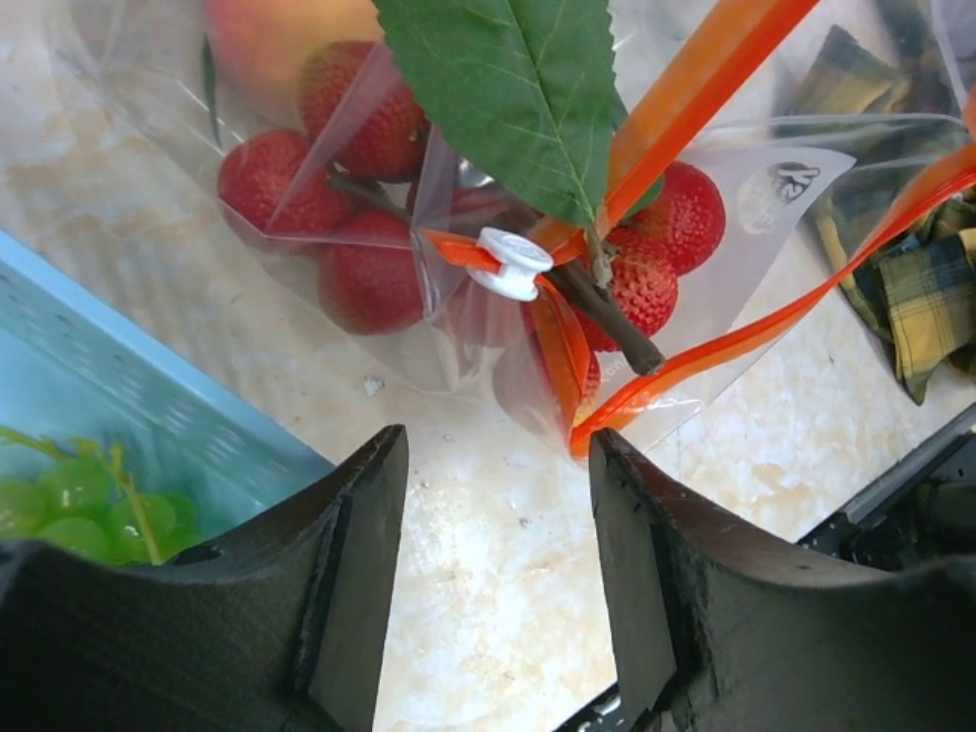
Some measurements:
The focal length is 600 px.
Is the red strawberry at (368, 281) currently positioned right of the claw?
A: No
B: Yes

A

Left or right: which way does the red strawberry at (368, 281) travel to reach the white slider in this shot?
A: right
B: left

A

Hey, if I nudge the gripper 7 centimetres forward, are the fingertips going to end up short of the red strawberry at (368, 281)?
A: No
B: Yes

A

